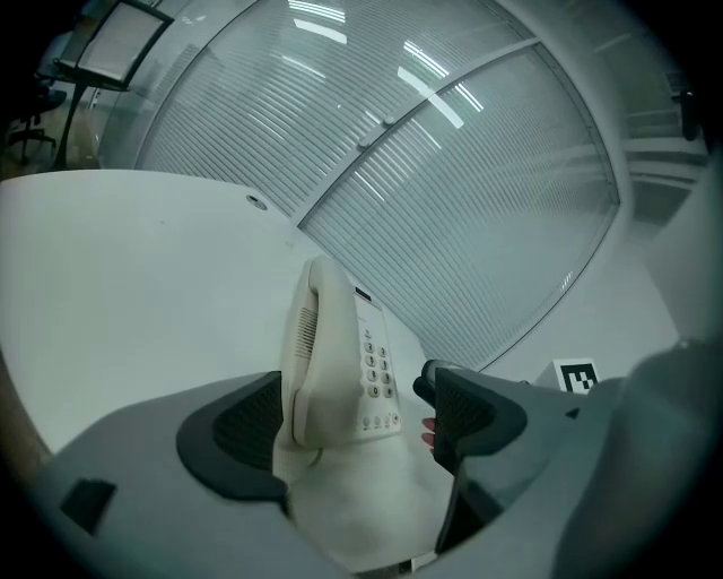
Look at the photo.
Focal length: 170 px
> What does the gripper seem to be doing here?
It seems to be reaching towards a corded-style desk telephone, perhaps to grasp its handset.
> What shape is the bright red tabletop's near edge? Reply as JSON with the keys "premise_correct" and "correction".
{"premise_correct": false, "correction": "The tabletop is white, not bright red."}
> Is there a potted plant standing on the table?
No, there isn't.
> What's the range from the camera to the spot at (218, 353), in inches?
It's about 4.6 inches away.
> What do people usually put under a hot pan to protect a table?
A trivet or heatproof mat
> What's the camera depth reading for the phone at (367, 368), in inches?
7.6 inches from the camera.
> For the log: distance between the spot at (356, 162) and the phone at (367, 368), in inches?
They're about 21.7 inches apart.
